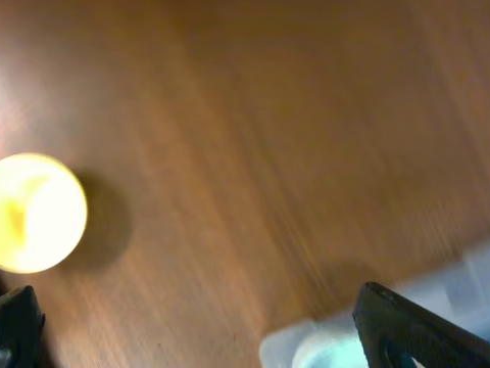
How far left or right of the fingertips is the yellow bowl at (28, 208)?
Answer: To line the gripper up with the yellow bowl at (28, 208), it needs to move 20.3 cm left.
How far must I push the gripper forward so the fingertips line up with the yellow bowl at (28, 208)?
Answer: In the gripper's forward direction, the gap from the tips to the yellow bowl at (28, 208) measures 26.3 cm.
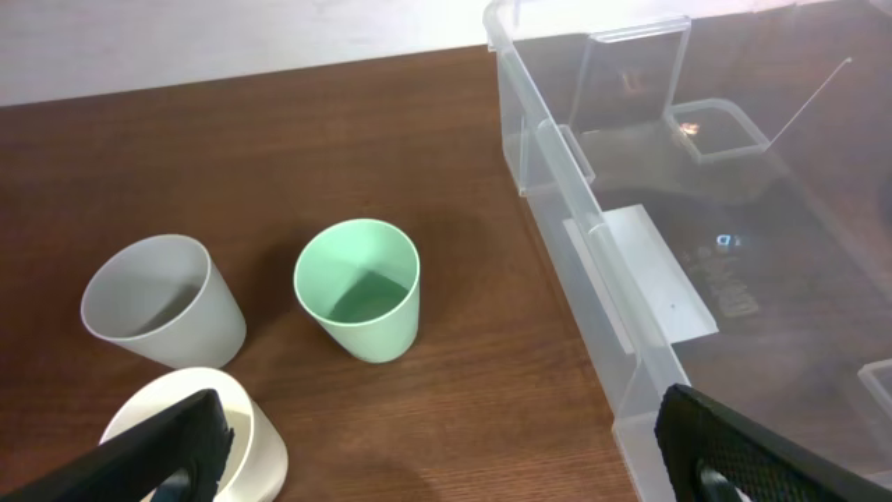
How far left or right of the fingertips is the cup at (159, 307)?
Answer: To line the gripper up with the cup at (159, 307), it needs to move 20.8 cm left.
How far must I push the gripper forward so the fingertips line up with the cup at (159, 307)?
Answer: In the gripper's forward direction, the gap from the tips to the cup at (159, 307) measures 20.4 cm.
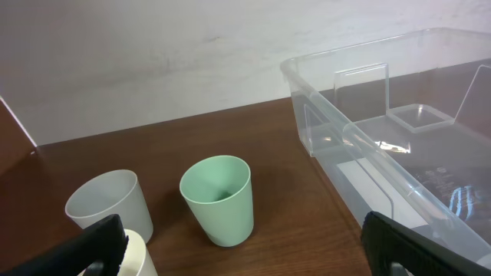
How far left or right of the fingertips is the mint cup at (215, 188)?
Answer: To line the gripper up with the mint cup at (215, 188), it needs to move 3.7 cm left.
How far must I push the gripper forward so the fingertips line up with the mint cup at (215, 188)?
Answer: In the gripper's forward direction, the gap from the tips to the mint cup at (215, 188) measures 18.2 cm.
